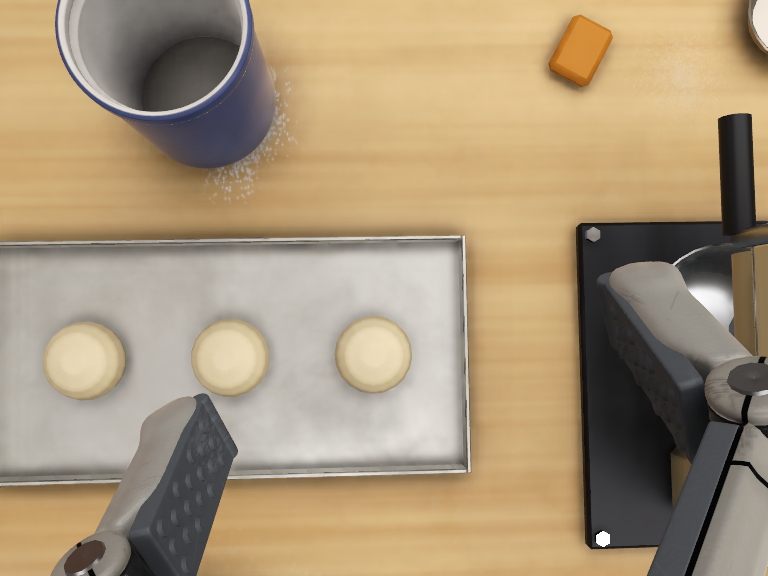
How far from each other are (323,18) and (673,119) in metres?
0.32

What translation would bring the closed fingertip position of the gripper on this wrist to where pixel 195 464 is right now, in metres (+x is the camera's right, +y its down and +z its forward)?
(-0.038, 0.013, -0.005)

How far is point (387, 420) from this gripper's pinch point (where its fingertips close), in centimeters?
47.6

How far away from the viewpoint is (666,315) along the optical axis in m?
0.11

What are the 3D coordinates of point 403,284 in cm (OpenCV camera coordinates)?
(1.7, -0.3, 59.9)

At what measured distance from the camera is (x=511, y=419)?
1.973 feet

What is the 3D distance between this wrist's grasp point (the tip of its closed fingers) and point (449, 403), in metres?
0.48

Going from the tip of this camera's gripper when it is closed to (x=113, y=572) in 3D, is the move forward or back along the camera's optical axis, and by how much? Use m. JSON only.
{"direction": "back", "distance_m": 0.030}

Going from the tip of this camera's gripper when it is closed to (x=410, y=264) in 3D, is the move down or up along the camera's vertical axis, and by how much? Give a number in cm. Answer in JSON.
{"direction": "up", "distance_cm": 3.8}

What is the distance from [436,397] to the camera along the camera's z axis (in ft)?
1.96

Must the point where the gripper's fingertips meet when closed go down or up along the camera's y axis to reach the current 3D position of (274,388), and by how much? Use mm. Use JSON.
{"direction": "down", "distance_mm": 68}

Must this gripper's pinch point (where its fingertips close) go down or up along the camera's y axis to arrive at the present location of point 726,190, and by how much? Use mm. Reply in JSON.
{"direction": "up", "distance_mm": 92}

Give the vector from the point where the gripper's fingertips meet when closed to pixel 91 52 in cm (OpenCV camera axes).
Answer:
(-20.6, -18.1, 34.9)

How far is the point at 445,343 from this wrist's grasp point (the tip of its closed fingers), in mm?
474

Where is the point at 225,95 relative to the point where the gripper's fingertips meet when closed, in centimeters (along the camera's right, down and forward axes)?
(-10.7, -14.3, 32.0)

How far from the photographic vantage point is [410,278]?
0.60m

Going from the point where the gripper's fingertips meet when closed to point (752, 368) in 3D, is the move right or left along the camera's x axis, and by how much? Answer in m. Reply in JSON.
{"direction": "right", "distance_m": 0.043}

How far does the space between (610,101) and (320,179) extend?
10.53 inches

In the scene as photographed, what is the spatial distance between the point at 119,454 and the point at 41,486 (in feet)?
0.23

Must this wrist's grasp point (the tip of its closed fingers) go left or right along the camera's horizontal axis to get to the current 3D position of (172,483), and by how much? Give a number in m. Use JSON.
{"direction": "left", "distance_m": 0.039}
